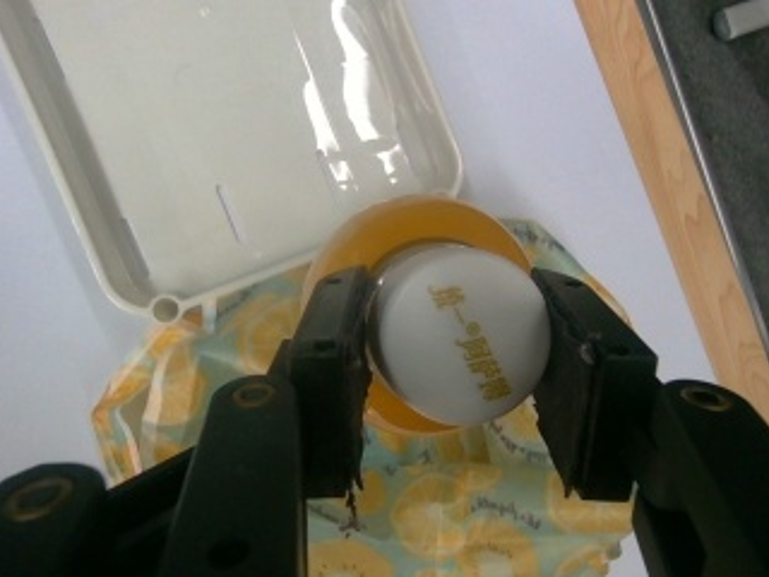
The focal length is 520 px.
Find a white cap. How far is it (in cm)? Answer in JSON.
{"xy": [457, 313], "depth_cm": 9.0}
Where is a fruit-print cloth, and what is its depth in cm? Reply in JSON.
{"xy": [465, 510], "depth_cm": 27.0}
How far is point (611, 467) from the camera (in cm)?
8.0
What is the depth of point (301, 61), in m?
0.320
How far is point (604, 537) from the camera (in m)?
0.267
